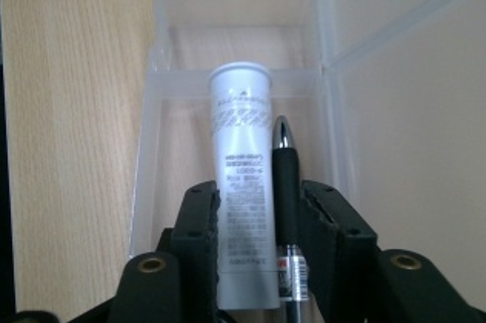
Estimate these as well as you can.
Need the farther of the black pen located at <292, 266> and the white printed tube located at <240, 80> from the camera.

the white printed tube

